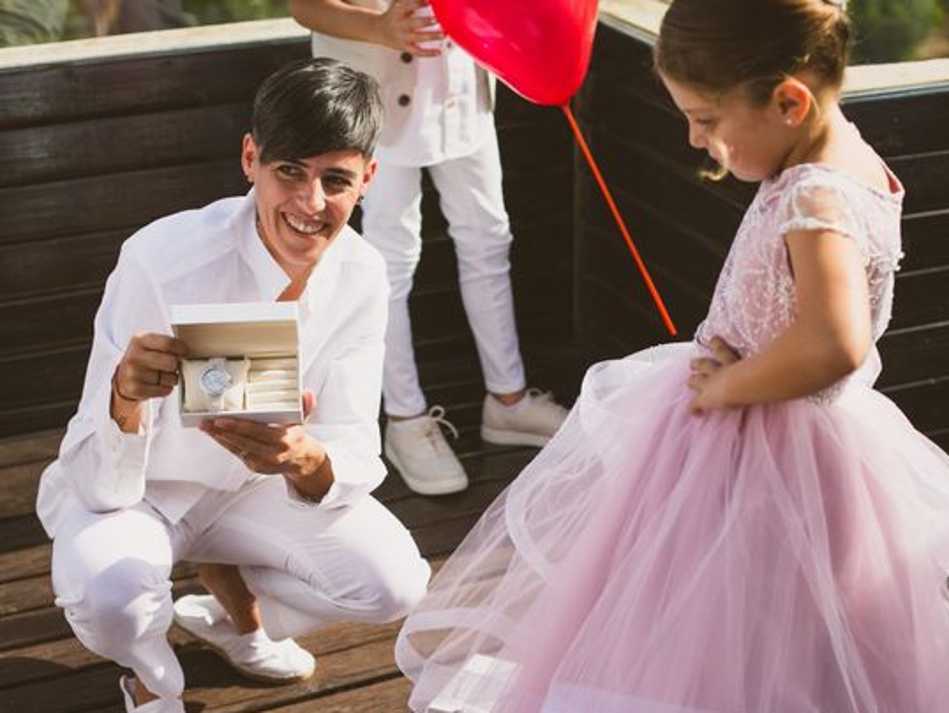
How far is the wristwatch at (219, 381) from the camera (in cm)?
221.3
